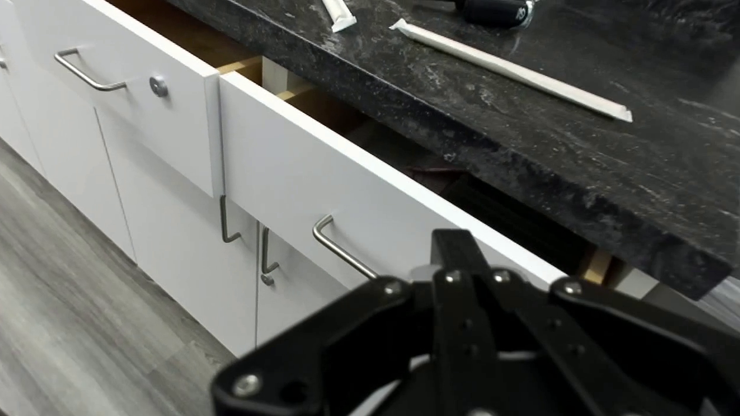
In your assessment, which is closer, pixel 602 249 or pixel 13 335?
pixel 602 249

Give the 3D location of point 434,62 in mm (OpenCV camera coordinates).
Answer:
(65, -146, 434)

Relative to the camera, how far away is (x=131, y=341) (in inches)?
43.16

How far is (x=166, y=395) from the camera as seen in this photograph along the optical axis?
1015 millimetres

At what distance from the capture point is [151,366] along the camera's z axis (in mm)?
1057

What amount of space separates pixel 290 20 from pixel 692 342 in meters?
0.463

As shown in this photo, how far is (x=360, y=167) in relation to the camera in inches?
14.07

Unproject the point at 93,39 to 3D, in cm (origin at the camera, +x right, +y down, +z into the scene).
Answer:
(-35.0, -21.4, 54.8)

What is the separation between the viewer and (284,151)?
41.3cm

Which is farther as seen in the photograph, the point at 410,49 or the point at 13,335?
the point at 13,335

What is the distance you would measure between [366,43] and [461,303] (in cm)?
39.3

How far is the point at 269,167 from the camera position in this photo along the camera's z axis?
44.3 cm

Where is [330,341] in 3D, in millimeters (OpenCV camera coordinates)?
(-9, 30, 97)

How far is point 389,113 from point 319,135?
0.076m

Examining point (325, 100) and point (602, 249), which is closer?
point (602, 249)

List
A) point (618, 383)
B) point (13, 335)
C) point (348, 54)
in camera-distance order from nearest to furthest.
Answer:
point (618, 383), point (348, 54), point (13, 335)

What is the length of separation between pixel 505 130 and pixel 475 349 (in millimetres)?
299

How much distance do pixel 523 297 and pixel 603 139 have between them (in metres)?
0.306

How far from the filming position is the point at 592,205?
1.041 feet

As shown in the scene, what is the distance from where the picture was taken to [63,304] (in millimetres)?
1137

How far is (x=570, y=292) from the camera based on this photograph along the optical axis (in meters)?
0.117

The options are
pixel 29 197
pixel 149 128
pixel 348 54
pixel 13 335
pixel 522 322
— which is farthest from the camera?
pixel 29 197

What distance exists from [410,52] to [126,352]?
3.419ft
